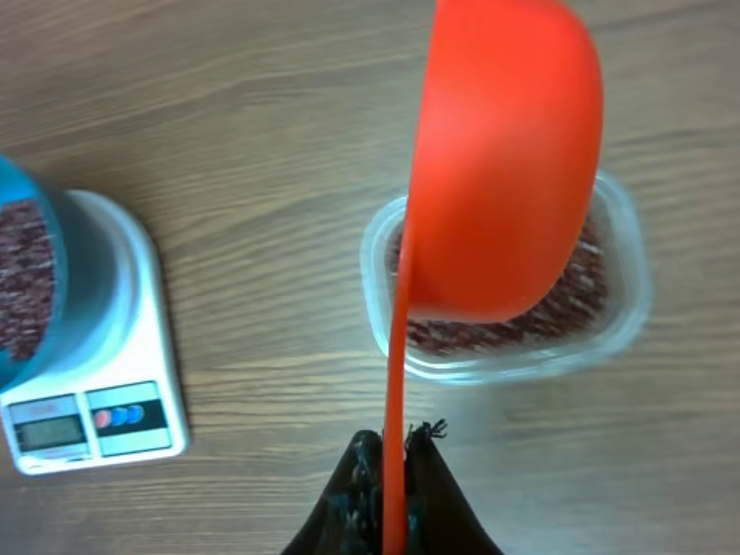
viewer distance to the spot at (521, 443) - 0.348 m
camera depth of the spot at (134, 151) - 0.423 m
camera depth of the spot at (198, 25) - 0.410 m
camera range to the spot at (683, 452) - 0.322 m
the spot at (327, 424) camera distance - 0.382 m
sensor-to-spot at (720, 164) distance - 0.317 m
